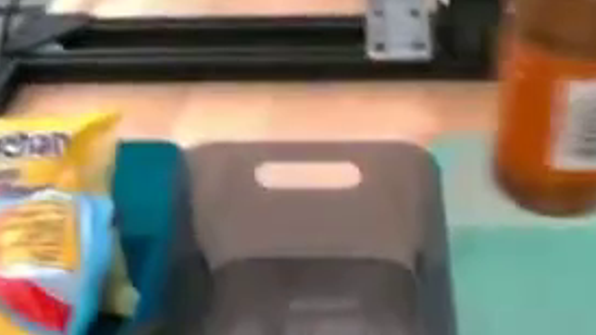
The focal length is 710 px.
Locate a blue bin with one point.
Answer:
(151, 231)

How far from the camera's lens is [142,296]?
0.322m

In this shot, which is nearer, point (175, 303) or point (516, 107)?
point (516, 107)

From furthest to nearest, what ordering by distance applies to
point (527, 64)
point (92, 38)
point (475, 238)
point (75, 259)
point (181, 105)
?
point (92, 38) > point (181, 105) > point (475, 238) > point (75, 259) > point (527, 64)

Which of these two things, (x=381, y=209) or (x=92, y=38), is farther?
(x=92, y=38)

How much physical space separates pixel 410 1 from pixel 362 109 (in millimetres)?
135

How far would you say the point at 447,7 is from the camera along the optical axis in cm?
54.8

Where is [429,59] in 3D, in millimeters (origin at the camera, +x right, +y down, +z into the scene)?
(102, -82, 542)

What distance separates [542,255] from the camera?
0.406 meters

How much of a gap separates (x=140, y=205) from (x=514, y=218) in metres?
0.225

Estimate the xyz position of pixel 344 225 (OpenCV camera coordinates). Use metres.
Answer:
(0.027, 0.033, 0.399)

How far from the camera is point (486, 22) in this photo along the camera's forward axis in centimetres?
53.6

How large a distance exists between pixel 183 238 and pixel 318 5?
333mm

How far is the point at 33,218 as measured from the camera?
0.334 metres

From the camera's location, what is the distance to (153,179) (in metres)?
0.405

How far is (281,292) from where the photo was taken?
399 mm

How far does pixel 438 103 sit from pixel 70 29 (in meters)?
0.313

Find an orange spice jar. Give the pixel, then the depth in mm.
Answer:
(581,77), 173 mm

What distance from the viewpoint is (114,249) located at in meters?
0.375
